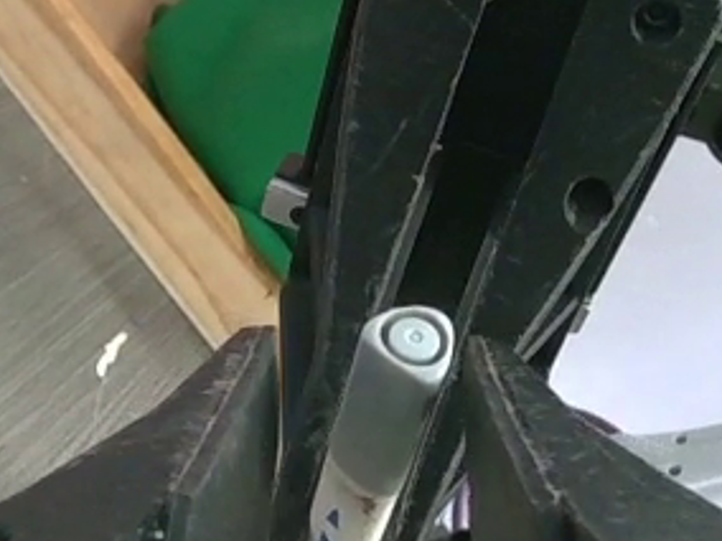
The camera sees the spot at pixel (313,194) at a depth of 0.21 m.
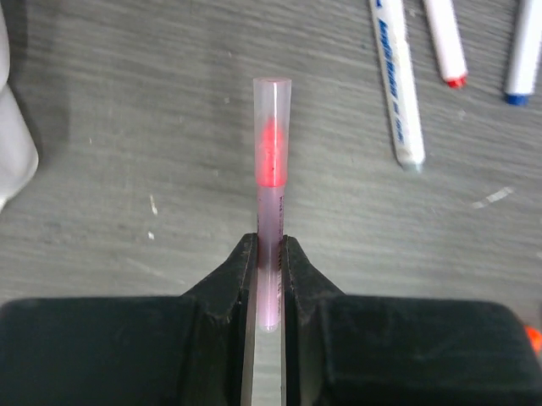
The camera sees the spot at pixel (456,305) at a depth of 0.03 m.
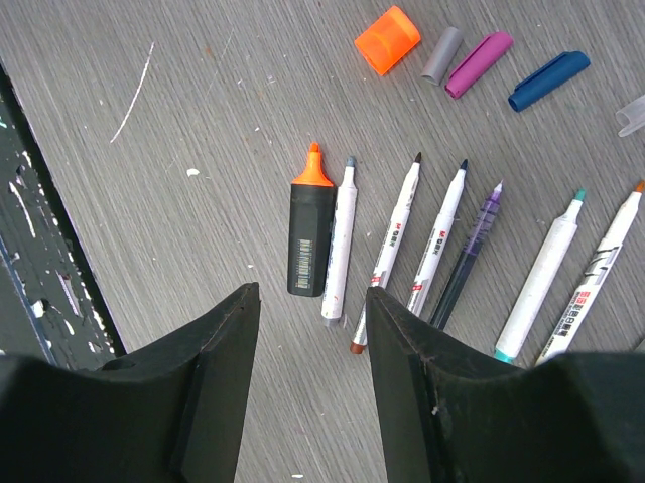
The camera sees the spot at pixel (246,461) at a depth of 0.30 m.
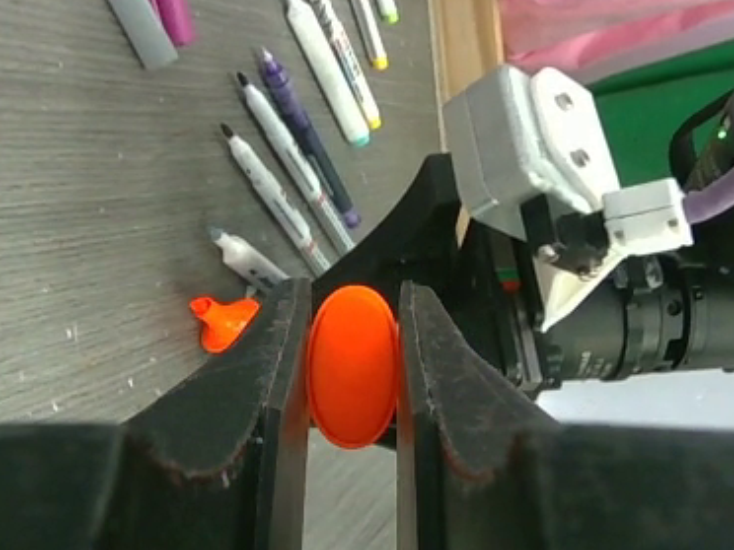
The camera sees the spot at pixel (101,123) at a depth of 0.25 m.
